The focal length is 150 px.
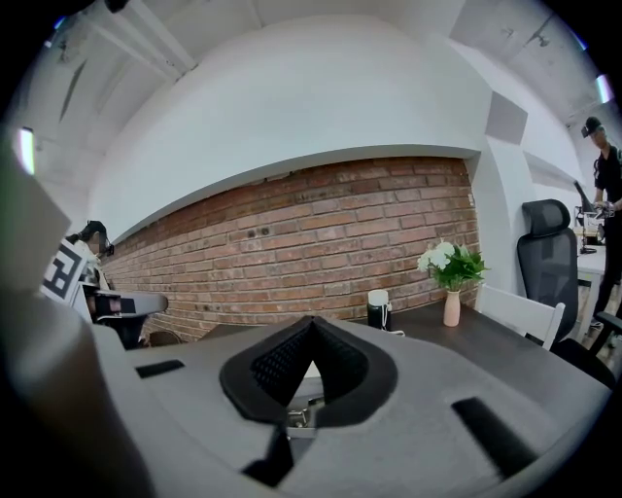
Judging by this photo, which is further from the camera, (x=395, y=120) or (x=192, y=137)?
(x=192, y=137)

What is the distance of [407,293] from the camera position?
55.9 cm

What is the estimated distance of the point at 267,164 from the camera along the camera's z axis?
48.2 centimetres

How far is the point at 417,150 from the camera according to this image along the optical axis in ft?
1.476

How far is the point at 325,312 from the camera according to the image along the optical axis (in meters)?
0.605

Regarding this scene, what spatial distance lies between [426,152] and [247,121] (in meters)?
0.760

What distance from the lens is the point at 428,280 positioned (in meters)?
0.546

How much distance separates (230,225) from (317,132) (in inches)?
21.72

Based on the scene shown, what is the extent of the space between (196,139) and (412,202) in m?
1.061

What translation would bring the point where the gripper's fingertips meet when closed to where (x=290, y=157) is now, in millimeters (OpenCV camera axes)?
(-72, -360, 361)

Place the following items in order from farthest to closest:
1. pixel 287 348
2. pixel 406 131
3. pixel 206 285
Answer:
pixel 206 285 → pixel 406 131 → pixel 287 348

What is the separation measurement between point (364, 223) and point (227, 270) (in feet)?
2.212

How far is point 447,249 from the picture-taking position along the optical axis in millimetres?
355

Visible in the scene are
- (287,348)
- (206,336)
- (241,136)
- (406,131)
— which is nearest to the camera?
(287,348)

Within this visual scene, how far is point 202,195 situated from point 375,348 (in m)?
0.822

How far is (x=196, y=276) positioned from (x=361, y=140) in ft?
3.335

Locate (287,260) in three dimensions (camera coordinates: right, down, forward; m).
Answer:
(-0.109, 0.067, 0.622)

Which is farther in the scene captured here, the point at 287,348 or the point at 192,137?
the point at 192,137

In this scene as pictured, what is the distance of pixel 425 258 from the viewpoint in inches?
16.64

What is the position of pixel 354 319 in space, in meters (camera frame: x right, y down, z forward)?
(0.181, 0.326, 0.585)

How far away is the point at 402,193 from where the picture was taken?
554 millimetres

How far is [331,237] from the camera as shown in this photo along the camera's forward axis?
1.957 feet

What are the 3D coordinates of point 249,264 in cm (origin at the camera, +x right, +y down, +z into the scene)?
(-29.3, 9.0, 64.5)

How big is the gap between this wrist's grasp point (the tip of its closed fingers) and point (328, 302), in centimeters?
53.9

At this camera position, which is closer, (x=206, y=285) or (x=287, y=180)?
(x=287, y=180)

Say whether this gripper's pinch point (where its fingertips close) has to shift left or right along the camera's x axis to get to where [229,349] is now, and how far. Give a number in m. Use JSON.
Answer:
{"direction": "left", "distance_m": 0.028}

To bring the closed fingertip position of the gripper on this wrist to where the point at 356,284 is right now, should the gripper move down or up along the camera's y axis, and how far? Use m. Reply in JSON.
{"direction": "down", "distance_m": 0.114}
